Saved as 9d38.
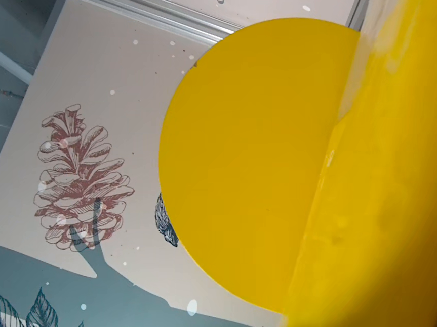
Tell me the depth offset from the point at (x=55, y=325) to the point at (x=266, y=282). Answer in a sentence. That's about -41.9 cm.
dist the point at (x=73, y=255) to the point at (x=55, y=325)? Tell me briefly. Just about 10.9 cm.
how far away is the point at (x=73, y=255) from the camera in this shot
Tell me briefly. Roughly 65.6 cm from the viewpoint.
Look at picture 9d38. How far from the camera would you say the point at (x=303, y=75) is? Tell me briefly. Estimated at 24.5 cm.
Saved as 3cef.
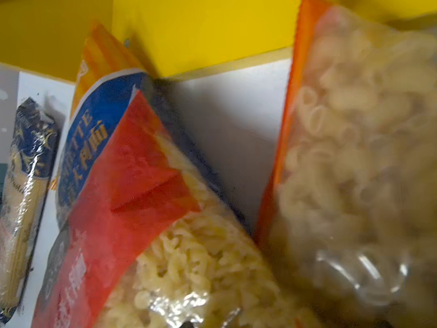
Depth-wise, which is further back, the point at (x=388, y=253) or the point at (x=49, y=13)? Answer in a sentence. The point at (x=49, y=13) is the farther one.
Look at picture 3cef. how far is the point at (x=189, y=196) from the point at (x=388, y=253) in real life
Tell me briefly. Somewhere around 8.2 cm.
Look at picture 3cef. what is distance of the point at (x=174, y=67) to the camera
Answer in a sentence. The camera is 22.7 cm from the point at (x=174, y=67).
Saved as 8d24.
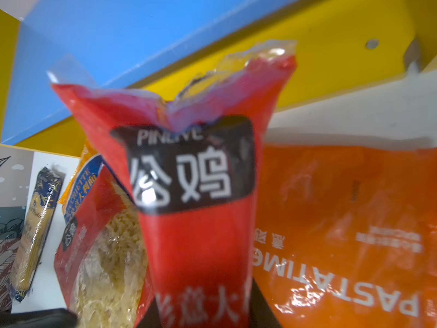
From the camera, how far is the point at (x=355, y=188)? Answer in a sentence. It's about 15.6 cm away.
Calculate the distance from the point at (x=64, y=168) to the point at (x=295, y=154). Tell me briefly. Around 52.0 cm, point to point.
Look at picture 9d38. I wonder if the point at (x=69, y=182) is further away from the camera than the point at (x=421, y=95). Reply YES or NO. YES
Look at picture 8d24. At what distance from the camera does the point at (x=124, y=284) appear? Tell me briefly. Around 20.3 cm.
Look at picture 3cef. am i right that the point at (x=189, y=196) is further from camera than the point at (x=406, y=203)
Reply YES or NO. YES
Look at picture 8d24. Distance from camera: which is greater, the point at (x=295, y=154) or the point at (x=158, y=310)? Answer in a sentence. The point at (x=295, y=154) is the more distant one.
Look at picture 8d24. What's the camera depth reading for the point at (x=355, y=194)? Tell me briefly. Maybe 15.5 cm.
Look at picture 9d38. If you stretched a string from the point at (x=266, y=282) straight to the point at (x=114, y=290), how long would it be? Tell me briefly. Approximately 48.4 cm.
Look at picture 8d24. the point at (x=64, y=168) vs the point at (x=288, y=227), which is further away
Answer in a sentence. That would be the point at (x=64, y=168).
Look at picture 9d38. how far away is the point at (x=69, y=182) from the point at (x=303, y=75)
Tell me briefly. 54.5 cm or so.
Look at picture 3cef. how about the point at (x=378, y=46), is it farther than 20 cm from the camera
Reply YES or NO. NO
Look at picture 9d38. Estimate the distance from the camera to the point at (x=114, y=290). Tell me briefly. Estimated at 63.4 cm.
